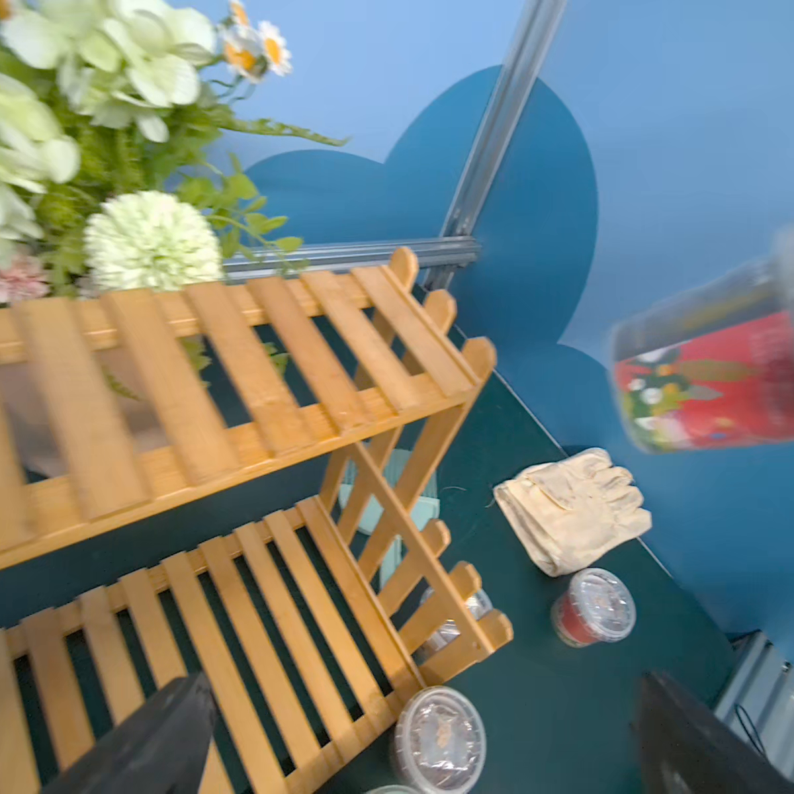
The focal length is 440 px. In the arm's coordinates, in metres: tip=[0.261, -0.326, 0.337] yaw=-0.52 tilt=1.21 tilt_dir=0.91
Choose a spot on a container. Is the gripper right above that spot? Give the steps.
Container: at (716, 372)
Going straight down, the gripper lands: below the image
Gap right in the image ≈ 0.085 m
Gap up in the image ≈ 0.080 m
Image right, in the arm's axes = (cos(yaw), sin(yaw)) = (cos(-0.52), sin(-0.52)) = (0.868, -0.497)
Image up, in the arm's axes = (-sin(yaw), cos(yaw)) = (0.497, 0.868)
Move = gap right × image right + gap up × image up = 0.085 × (0.868, -0.497) + 0.080 × (0.497, 0.868) = (0.114, 0.027) m
Target = tip + move = (0.261, -0.326) + (0.114, 0.027) = (0.375, -0.299) m
Distance to move = √(0.114² + 0.027²) = 0.117 m
Lined up (within 0.02 m)? 0.117 ≥ 0.02, so no
